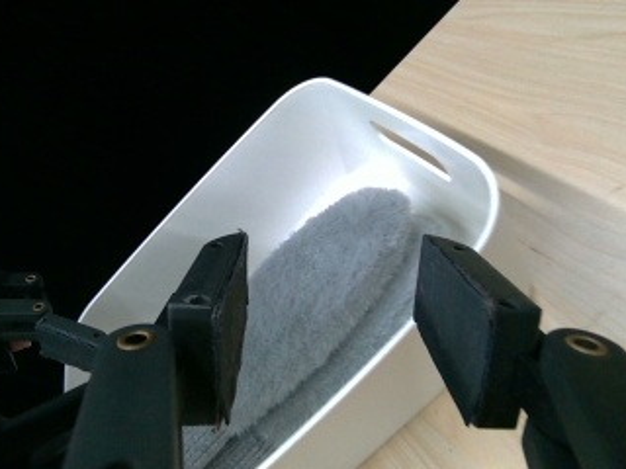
1. Of the two, the point at (290, 383) and the bin at (317, 127), which is closest to the camera? Answer in a sentence.
The point at (290, 383) is nearer the lens.
2. what depth is the point at (484, 305) at
Round it. Answer in a sentence.
The point at (484, 305) sits about 7 centimetres away.
3. What depth would a depth sensor at the camera report for the point at (419, 341)? Round it. Answer in a sentence.
That's 17 centimetres.
